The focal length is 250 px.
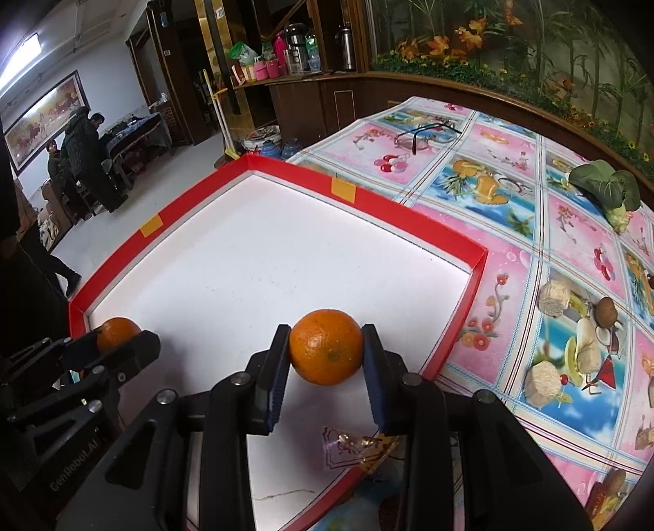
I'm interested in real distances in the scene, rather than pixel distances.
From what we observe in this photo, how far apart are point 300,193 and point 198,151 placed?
3188 millimetres

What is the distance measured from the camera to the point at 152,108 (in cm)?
284.8

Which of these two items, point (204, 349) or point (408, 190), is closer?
point (204, 349)

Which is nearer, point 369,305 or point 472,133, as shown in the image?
point 369,305

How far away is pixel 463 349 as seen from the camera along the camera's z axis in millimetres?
133

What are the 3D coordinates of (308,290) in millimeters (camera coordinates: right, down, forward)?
(-10, 14, 167)

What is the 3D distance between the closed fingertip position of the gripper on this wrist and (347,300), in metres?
0.04

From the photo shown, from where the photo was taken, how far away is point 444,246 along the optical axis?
0.17 metres

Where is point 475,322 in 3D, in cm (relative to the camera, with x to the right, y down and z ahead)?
(10.0, 3.6, 14.3)

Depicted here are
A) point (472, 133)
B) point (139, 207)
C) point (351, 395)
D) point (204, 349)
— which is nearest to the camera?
point (351, 395)

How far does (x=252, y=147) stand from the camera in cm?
157.5

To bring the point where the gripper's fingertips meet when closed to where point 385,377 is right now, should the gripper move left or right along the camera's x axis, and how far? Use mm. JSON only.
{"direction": "right", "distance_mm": 20}

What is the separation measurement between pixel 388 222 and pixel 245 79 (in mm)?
1871

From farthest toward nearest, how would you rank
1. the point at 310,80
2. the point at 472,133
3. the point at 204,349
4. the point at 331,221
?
the point at 310,80 → the point at 472,133 → the point at 331,221 → the point at 204,349

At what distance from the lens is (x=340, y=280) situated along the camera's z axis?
0.17m

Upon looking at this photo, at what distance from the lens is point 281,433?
111mm

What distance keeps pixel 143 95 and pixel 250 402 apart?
5205 millimetres

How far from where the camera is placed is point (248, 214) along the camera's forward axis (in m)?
0.22

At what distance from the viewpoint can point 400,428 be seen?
6.4 centimetres

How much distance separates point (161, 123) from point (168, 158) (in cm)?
54.3

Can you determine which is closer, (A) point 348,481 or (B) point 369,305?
(A) point 348,481

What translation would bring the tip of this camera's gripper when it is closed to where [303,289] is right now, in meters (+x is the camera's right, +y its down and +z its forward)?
(-0.015, -0.023, 0.039)

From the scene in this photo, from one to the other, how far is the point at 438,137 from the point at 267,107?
1.86 meters

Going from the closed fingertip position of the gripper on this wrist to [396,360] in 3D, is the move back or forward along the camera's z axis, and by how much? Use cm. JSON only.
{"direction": "back", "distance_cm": 3.8}

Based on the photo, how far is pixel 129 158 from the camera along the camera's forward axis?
2571 mm

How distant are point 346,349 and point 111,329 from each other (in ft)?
0.43

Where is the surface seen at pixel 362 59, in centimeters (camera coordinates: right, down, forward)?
(20.0, -109.5, 96.5)
